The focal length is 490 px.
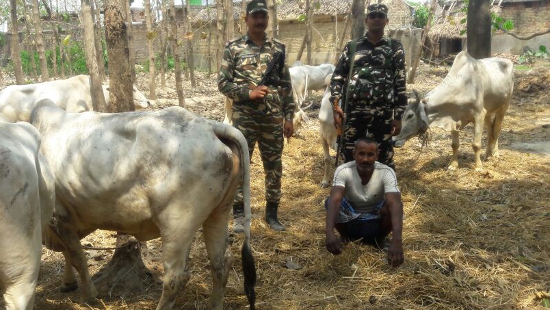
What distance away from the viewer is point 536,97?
48.4ft

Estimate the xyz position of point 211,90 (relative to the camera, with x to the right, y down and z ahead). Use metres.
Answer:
(-2.50, -2.54, 19.38)

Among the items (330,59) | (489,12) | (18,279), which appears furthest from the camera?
(330,59)

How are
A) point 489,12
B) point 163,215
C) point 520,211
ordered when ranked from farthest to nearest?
point 489,12
point 520,211
point 163,215

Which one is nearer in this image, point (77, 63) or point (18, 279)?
point (18, 279)

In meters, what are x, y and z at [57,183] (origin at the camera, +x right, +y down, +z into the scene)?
(-1.58, 0.21, 3.51)

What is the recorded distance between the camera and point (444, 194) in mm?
6646

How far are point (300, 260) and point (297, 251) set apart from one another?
169mm

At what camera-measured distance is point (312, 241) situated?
5.04 m

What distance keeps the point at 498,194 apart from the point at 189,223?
4.76m

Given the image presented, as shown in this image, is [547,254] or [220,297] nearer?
[220,297]

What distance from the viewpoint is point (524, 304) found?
3883 millimetres

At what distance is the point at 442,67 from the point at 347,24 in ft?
30.0

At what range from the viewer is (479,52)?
10.4 metres

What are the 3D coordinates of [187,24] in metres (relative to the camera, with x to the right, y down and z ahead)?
(-3.25, -4.79, 18.06)

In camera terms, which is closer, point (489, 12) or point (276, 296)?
point (276, 296)

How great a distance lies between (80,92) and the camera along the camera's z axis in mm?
9233

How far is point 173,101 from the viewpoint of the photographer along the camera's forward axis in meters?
15.5

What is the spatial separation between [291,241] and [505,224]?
2.35 meters

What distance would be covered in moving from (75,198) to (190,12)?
90.4ft

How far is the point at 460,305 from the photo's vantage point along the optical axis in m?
3.85

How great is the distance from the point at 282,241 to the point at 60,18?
25227 mm

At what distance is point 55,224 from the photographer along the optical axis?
142 inches
